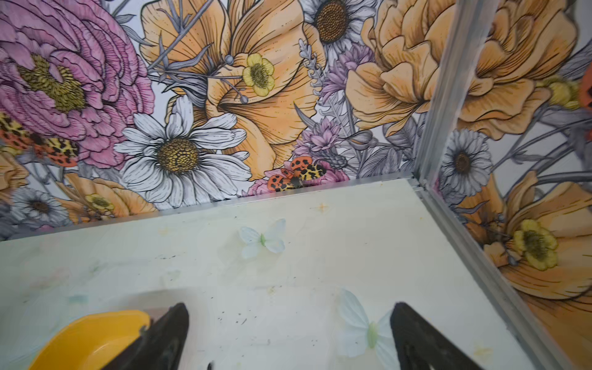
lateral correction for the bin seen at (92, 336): left
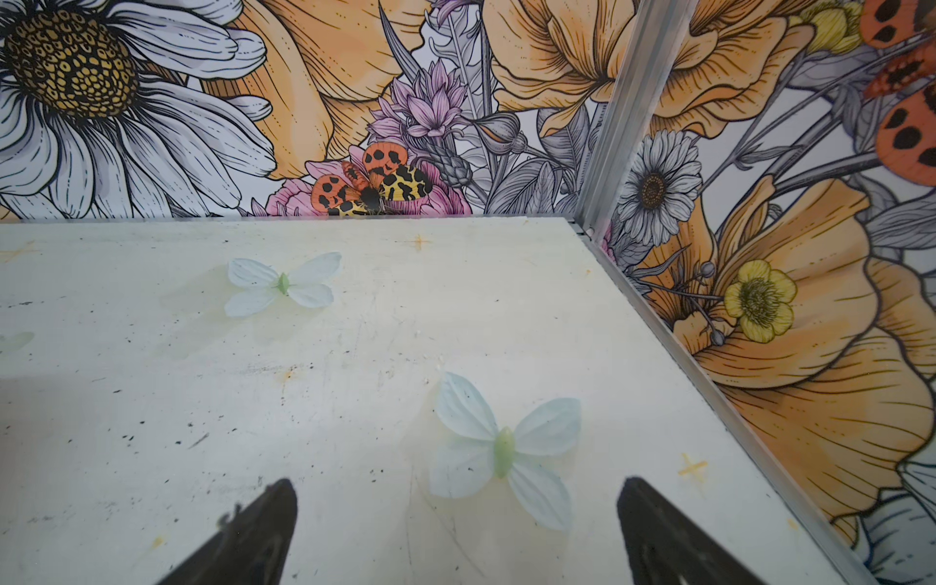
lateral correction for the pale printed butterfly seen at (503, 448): right
